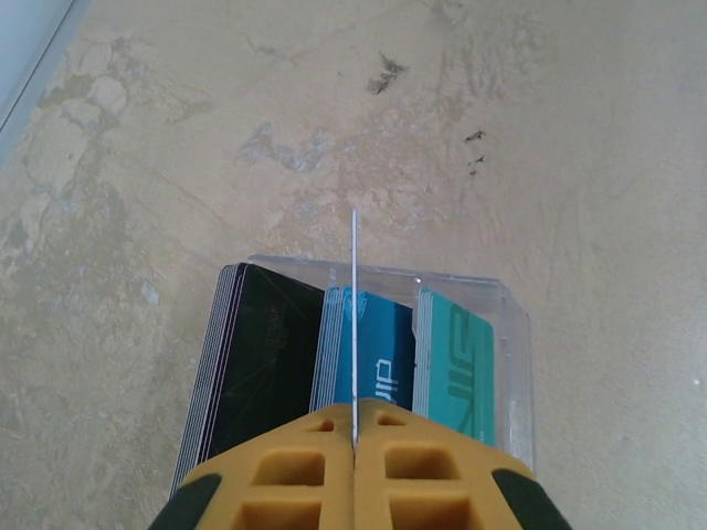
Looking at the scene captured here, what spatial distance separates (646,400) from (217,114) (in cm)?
29.1

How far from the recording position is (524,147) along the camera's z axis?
0.791 ft

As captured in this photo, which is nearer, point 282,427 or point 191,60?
point 282,427

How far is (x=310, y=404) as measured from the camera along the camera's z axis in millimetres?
147

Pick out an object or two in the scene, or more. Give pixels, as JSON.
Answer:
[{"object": "thin card", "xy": [354, 298]}, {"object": "clear box", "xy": [510, 331]}]

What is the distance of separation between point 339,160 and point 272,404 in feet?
0.512

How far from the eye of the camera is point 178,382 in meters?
0.223

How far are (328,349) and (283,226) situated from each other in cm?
11.2

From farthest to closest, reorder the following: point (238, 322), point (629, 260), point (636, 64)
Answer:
point (636, 64) → point (629, 260) → point (238, 322)

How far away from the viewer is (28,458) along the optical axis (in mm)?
222

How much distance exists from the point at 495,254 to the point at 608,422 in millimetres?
89

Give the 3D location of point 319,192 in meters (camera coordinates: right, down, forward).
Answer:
(-0.017, -0.041, 0.253)

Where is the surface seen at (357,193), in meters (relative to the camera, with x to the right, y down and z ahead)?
(0.005, -0.039, 0.248)

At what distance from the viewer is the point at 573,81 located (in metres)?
0.252

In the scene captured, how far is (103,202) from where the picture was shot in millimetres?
279

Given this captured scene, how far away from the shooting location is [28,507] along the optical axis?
21.2 cm

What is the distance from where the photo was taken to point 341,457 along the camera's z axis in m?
0.067

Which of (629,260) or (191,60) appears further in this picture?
(191,60)
